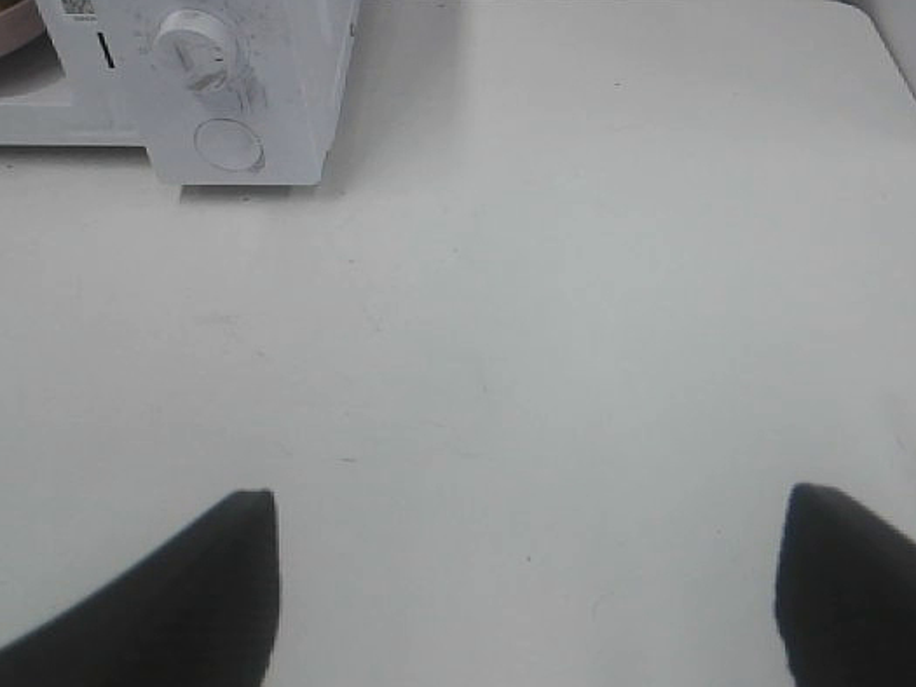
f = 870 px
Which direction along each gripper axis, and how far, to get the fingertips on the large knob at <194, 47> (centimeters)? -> Left: 15.4 cm, up: 4.6 cm and forward: 34.3 cm
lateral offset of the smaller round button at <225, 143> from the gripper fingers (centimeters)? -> Left: 16.0 cm
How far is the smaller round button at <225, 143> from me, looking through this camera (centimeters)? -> 48.4 cm
